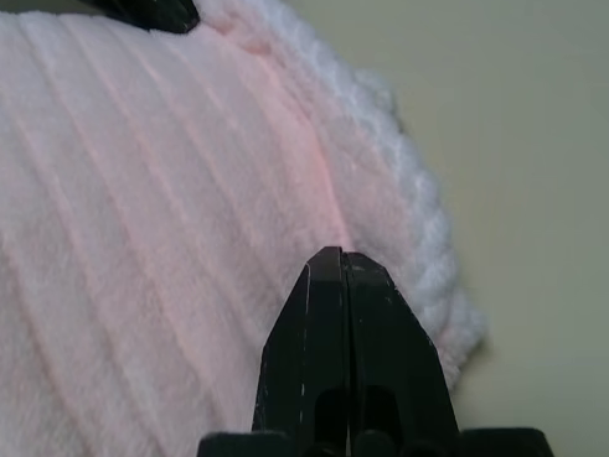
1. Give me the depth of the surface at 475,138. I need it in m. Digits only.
0.173
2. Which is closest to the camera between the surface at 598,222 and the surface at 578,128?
surface at 598,222
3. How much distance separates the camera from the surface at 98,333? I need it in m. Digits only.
0.143
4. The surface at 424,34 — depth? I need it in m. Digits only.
0.211
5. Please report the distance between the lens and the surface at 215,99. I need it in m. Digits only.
0.197
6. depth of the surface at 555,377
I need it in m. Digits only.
0.123
